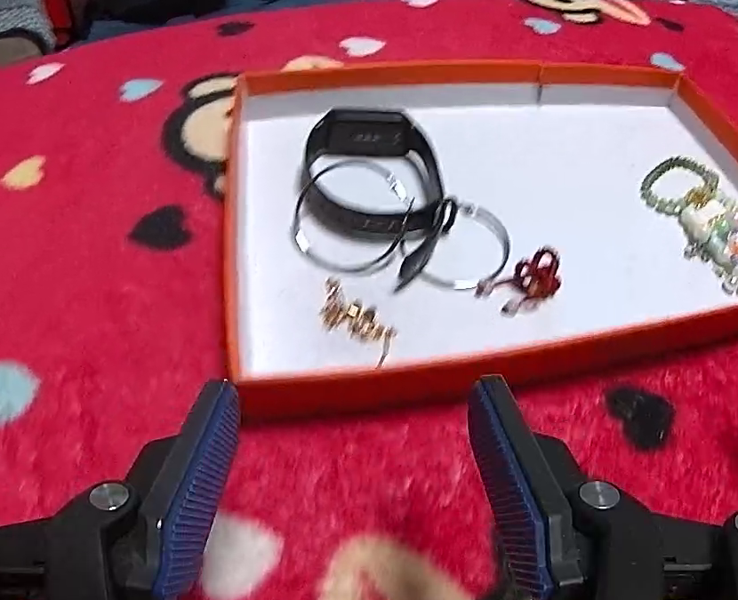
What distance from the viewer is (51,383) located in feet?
0.728

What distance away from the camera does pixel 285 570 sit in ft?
0.588

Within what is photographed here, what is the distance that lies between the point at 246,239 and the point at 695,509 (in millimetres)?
247

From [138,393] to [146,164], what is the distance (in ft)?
0.545

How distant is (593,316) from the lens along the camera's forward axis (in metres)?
0.252

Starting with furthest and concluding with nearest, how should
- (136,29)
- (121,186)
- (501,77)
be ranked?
(136,29)
(501,77)
(121,186)

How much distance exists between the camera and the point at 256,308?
249 mm

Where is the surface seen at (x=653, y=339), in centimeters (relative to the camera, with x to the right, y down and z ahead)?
(12.4, 1.9, 21.6)

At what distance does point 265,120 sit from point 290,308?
0.152 meters

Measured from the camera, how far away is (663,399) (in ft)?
0.735

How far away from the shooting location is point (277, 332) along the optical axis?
0.242 m

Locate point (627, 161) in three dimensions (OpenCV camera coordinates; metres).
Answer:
(0.173, -0.089, 0.328)

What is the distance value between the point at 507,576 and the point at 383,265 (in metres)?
0.154

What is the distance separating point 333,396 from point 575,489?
129 millimetres

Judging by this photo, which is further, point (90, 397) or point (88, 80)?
point (88, 80)

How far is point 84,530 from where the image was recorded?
0.072 metres

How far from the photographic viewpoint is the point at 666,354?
240 mm

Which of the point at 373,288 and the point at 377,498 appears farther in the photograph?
the point at 373,288

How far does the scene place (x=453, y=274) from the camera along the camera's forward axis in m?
0.265

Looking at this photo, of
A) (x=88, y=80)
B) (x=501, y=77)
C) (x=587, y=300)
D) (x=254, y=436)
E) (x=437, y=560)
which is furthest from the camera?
(x=88, y=80)

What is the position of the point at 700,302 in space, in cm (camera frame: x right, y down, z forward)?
(17.9, 0.5, 25.7)

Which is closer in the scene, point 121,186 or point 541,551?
point 541,551

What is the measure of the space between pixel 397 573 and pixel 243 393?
87 millimetres
